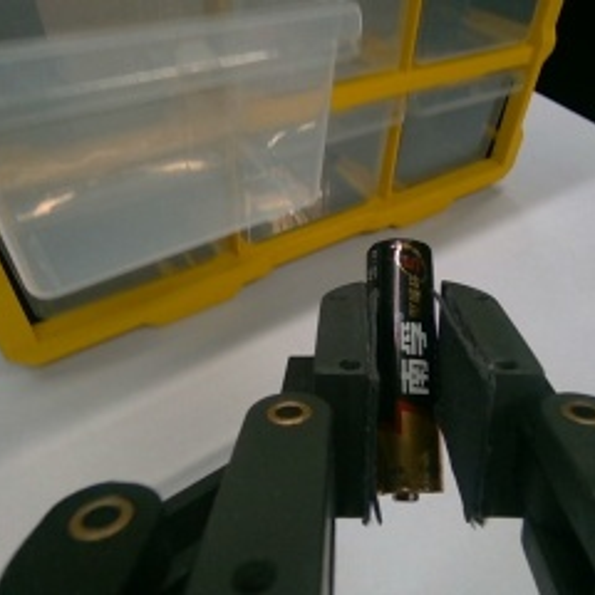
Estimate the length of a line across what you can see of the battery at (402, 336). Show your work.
Actual size ≈ 4.6 cm
Opposite edges: (398, 239), (411, 499)
Size in pixels = √((411 - 398)² + (499 - 239)²) = 260 px
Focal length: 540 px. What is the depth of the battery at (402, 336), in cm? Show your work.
Distance = focal length · actual size / size in pixels = 540 · 4.6 / 260 = 9.6 cm
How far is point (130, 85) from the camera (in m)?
0.14
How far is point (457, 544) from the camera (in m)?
0.25
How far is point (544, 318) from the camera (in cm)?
36.2
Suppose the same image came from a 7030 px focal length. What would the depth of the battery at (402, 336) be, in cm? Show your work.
Distance = focal length · actual size / size in pixels = 7030 · 4.6 / 260 = 124.4 cm
